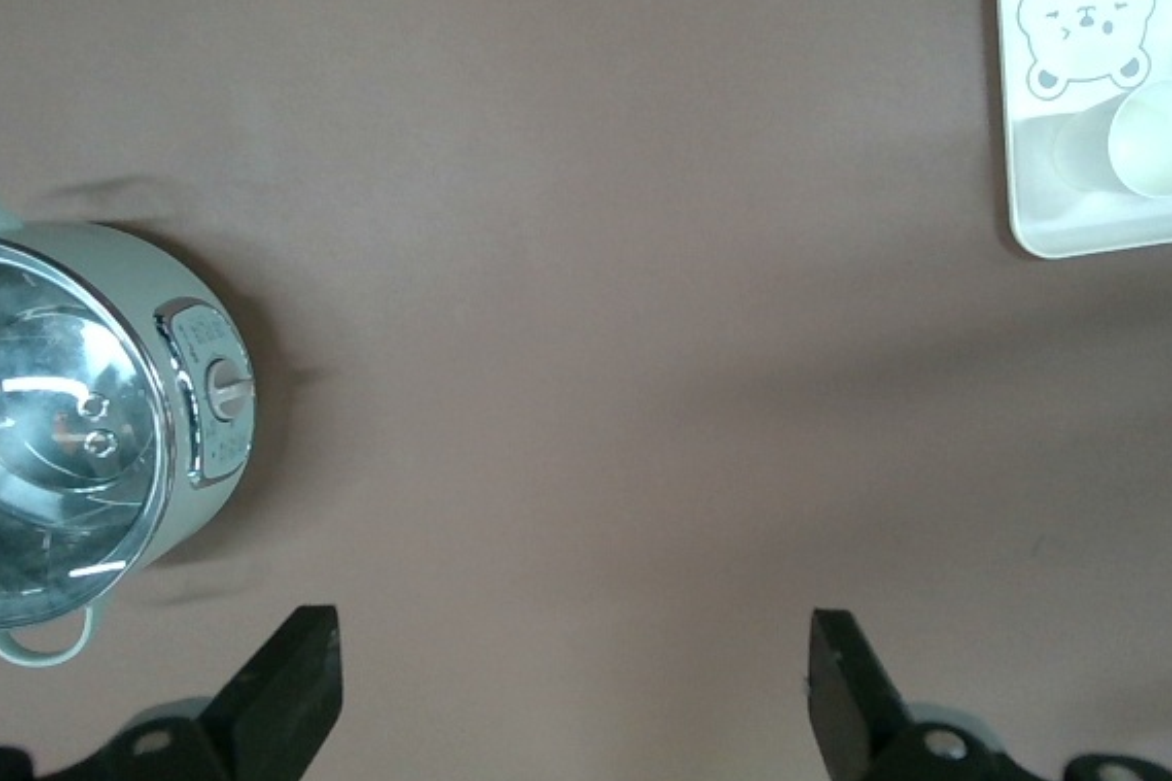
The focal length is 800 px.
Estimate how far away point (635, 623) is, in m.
0.644
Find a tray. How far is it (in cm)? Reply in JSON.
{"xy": [1105, 17], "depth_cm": 58.0}
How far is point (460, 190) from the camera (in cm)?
58.6
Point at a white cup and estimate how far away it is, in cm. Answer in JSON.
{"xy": [1150, 141], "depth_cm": 51.2}
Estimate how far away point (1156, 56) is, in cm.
58.6
